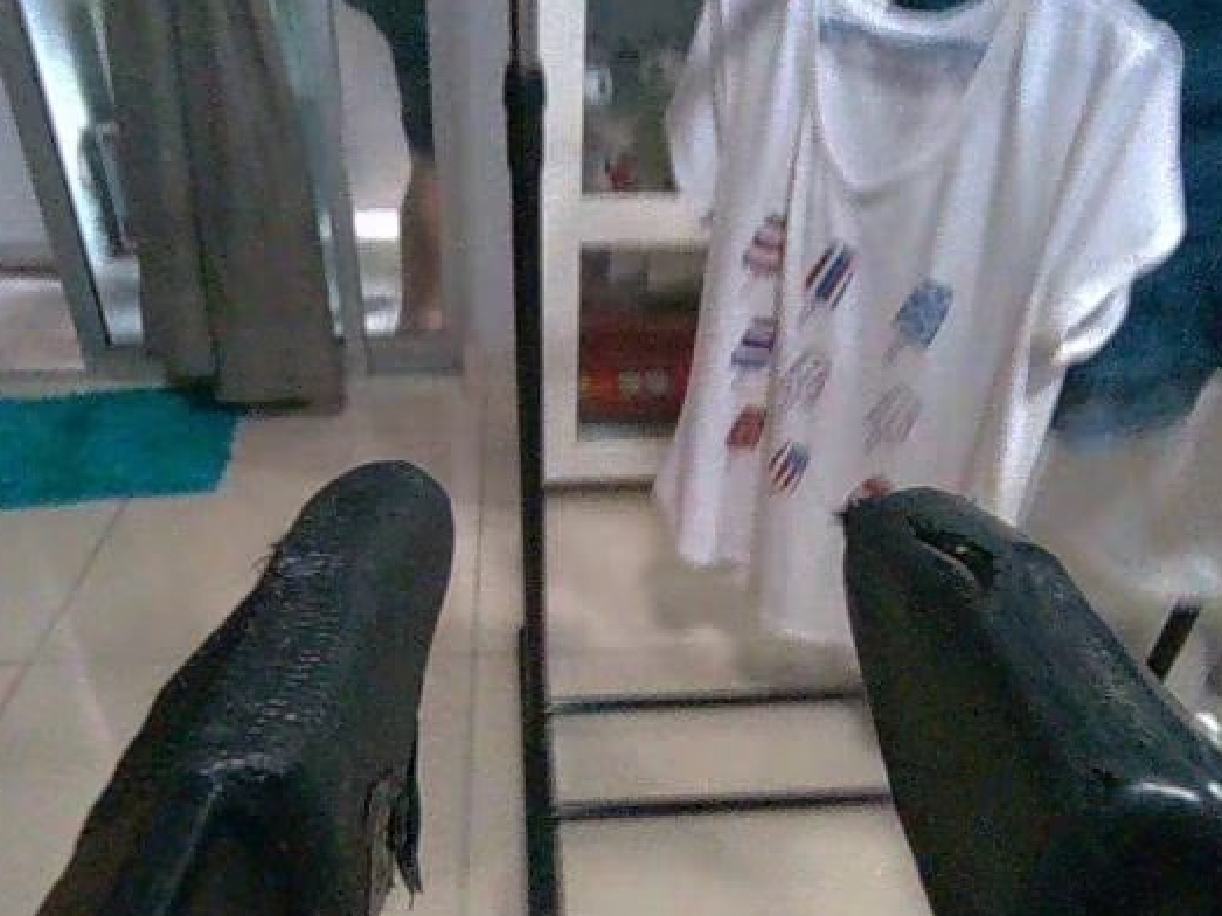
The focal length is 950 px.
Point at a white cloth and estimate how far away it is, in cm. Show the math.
Pixel: (940, 190)
Opposite edges: (703, 285), (1126, 299)
Apparent span = sqrt((1126 - 703)^2 + (299 - 285)^2) = 423 px
Real span ≈ 32.1 cm
Distance = focal length * real span / apparent span = 950 * 32.1 / 423 = 72.1 cm
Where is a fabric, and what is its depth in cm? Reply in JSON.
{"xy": [202, 54], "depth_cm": 125.7}
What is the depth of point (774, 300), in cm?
81.3
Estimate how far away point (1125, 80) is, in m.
0.58
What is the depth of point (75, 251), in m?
1.56
